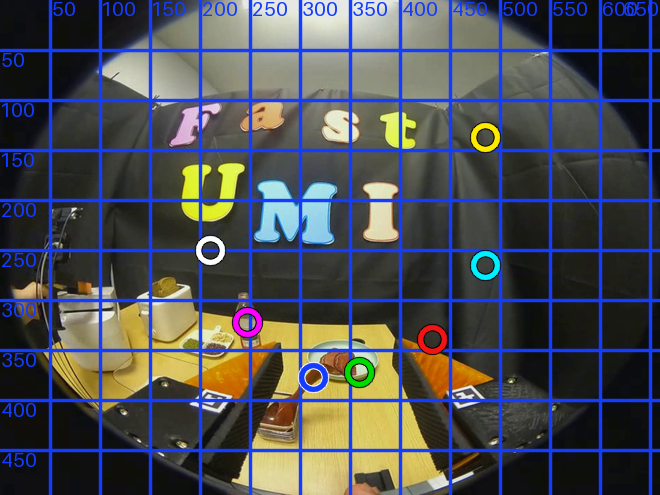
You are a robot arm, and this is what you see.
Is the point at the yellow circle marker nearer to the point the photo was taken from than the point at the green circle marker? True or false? false
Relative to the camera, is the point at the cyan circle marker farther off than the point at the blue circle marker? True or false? true
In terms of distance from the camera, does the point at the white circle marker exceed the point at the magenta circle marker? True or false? true
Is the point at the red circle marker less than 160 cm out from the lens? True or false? true
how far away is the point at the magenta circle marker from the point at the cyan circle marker Somewhere around 88.4 cm.
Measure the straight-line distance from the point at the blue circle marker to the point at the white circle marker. Looks like 86.4 cm.
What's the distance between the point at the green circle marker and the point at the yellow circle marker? About 123.8 cm.
